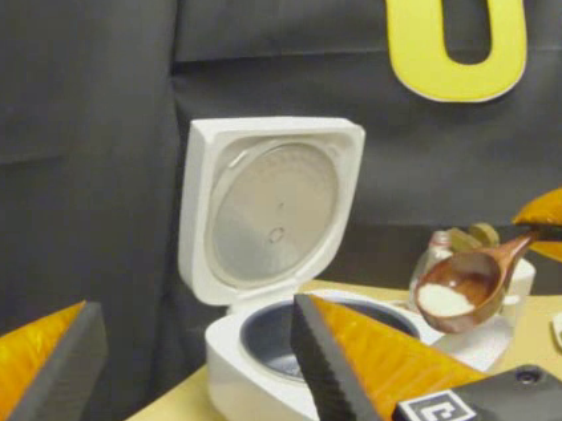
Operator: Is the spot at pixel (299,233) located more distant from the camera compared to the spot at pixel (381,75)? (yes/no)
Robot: No
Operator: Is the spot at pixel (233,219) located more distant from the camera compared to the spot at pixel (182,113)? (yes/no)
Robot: No
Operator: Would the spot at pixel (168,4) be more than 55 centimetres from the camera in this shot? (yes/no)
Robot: Yes
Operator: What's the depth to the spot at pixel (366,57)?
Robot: 84.8 centimetres
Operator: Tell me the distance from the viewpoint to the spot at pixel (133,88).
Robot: 89.3 centimetres
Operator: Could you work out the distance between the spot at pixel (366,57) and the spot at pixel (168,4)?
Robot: 56.1 centimetres
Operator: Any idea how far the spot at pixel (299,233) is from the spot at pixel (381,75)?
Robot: 47.3 centimetres
